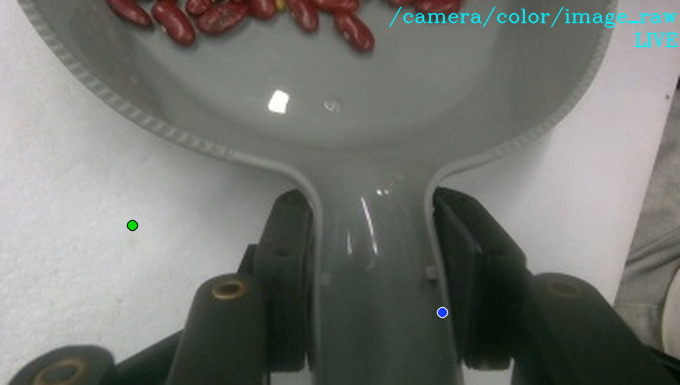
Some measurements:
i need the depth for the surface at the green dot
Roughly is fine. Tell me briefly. 11 centimetres.
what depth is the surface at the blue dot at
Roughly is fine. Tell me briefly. Looks like 8 centimetres.
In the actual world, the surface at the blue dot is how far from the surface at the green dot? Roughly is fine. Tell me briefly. Around 9 centimetres, point to point.
